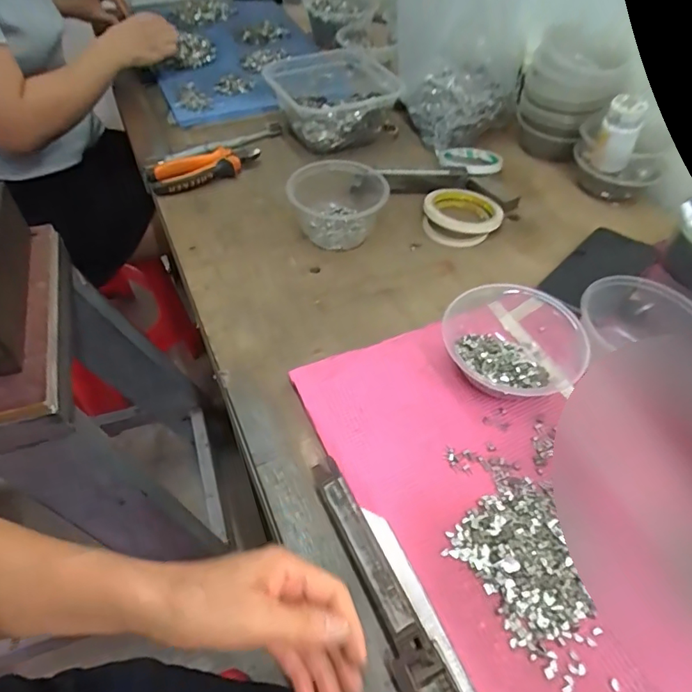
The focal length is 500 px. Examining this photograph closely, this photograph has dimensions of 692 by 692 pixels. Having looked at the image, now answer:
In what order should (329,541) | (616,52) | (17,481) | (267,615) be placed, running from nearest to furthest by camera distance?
(267,615)
(329,541)
(17,481)
(616,52)

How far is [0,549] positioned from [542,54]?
780 mm

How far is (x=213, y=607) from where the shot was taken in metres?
0.29

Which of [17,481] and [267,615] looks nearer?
[267,615]

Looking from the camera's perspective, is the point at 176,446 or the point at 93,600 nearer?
the point at 93,600

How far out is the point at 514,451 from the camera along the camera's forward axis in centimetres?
42.3

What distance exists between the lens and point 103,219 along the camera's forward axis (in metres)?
0.94

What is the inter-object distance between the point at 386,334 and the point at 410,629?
0.27 metres

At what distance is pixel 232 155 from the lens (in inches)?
26.80

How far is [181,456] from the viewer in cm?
116.9

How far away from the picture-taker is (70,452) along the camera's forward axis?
568 millimetres

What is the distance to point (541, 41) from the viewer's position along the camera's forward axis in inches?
26.35

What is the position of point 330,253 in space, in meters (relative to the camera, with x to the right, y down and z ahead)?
(-0.018, -0.108, 0.589)

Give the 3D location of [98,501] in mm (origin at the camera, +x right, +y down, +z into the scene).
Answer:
(-310, 195, 631)

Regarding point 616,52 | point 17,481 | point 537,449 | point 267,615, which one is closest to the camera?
point 267,615

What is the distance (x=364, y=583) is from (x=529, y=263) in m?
0.42

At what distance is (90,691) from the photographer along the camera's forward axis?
42.1 centimetres

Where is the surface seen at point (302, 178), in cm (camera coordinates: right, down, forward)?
(-5.1, -19.6, 58.9)

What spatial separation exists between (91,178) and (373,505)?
2.527 ft

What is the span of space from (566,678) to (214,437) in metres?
0.96

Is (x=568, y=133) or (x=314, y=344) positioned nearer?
(x=314, y=344)

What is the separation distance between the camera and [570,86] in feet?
2.18

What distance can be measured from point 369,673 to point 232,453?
903 millimetres
